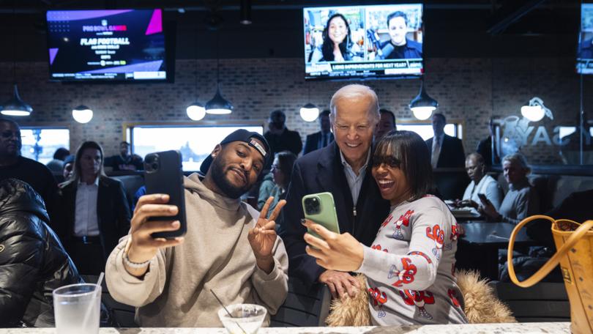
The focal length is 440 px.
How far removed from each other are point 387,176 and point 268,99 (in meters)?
8.49

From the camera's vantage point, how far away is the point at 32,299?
5.39ft

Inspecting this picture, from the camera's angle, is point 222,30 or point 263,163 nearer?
point 263,163

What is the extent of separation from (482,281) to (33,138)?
35.8 ft

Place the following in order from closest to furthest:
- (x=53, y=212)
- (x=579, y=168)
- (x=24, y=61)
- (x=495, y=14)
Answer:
1. (x=53, y=212)
2. (x=579, y=168)
3. (x=495, y=14)
4. (x=24, y=61)

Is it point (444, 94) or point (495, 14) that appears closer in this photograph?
point (495, 14)

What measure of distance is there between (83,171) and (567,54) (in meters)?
9.62

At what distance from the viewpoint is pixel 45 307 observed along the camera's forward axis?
65.5 inches

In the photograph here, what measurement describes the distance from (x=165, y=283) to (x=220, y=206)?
1.12 ft

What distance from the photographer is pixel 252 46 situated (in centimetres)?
908

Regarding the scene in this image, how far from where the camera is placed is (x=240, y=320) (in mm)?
986

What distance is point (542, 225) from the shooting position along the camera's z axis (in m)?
2.76

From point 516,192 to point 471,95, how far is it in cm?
603

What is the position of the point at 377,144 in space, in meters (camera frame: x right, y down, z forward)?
(0.30, -0.08, 1.60)

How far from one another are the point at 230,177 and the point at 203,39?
7.93m

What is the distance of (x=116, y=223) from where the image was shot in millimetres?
3988

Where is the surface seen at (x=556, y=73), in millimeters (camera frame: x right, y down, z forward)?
(5607, -2017, 9445)

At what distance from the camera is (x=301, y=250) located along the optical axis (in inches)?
72.5

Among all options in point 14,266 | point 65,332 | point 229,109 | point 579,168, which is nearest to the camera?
point 65,332

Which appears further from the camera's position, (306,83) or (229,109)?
(306,83)

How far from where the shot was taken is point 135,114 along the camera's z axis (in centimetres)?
989

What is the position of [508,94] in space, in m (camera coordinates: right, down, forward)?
(4.67, -1.59, 9.64)

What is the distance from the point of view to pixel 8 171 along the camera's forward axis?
11.1ft
